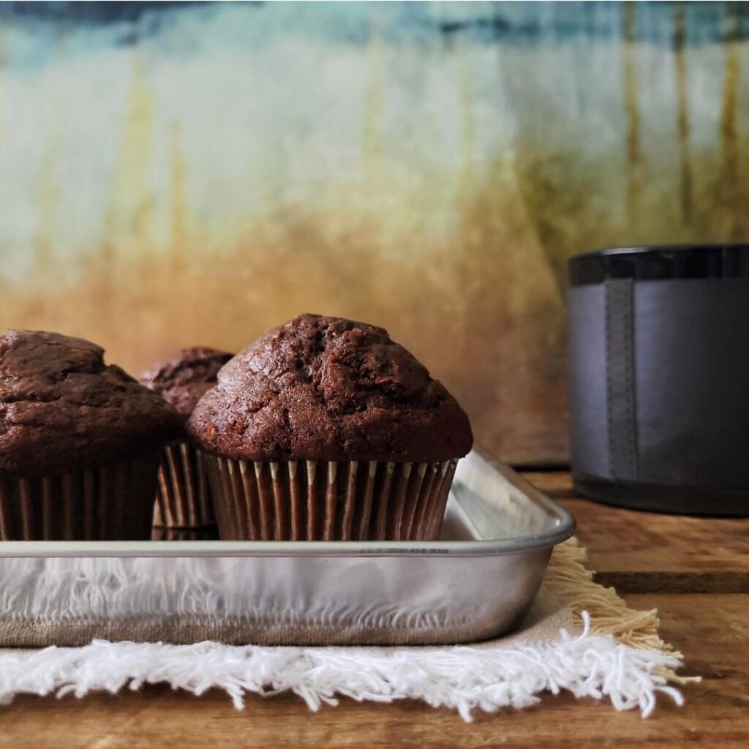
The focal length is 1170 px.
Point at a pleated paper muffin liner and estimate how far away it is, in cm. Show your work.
Pixel: (329, 499)
Edge pixels: (214, 499), (445, 499)
Size in pixels = 445 − 214 = 231 px
Actual size ≈ 6.2 cm
Distance = focal length × actual size / size in pixels = 1170 × 6.2 / 231 = 31.4 cm
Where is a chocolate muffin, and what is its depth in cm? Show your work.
Pixel: (330, 436)
Edge pixels: (188, 425), (469, 449)
Size in pixels = √((469 − 188)² + (449 − 425)²) = 282 px
Actual size ≈ 7.5 cm
Distance = focal length × actual size / size in pixels = 1170 × 7.5 / 282 = 31.1 cm
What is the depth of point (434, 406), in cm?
31.3
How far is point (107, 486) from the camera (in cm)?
31.5
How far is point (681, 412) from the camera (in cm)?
38.5
